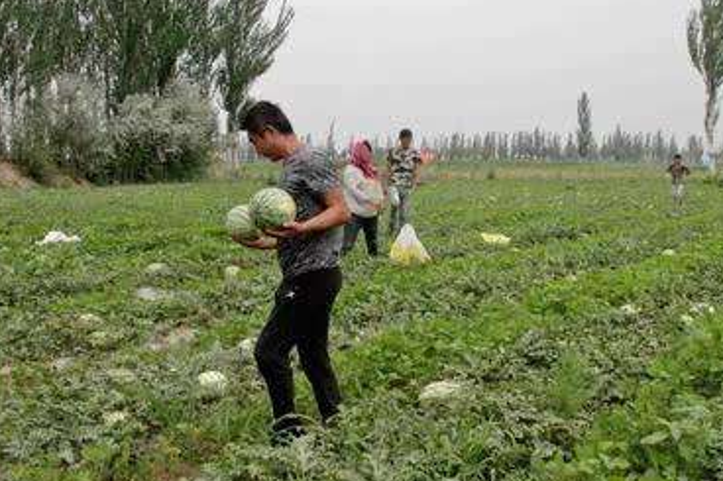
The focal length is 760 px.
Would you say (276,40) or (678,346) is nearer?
(678,346)

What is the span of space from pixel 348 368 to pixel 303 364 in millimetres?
919

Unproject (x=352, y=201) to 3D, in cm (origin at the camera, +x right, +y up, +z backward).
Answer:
(-11, 53, -1021)

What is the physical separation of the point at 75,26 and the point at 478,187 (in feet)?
61.1

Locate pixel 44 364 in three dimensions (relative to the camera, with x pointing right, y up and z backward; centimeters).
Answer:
(-247, -97, -618)

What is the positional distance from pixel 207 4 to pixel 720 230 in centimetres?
2776

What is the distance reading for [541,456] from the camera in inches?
146

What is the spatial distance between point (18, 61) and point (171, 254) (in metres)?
26.6

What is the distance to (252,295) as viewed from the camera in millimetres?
8633

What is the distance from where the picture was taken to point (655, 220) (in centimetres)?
1721

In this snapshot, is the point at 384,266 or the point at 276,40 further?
the point at 276,40

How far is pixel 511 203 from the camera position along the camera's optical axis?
21733 millimetres

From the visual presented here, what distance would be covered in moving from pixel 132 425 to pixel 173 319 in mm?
3174

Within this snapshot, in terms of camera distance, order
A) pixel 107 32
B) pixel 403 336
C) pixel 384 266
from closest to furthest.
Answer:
pixel 403 336
pixel 384 266
pixel 107 32

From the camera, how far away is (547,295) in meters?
7.51

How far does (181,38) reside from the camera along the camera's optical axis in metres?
33.8

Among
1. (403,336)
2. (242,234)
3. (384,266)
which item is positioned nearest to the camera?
(242,234)

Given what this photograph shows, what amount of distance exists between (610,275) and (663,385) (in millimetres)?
4079

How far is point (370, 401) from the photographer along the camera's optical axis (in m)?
4.66

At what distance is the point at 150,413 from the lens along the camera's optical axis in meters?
4.89

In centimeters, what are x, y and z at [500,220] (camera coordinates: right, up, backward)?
(306, 43, -1649)

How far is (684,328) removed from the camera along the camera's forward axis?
634cm
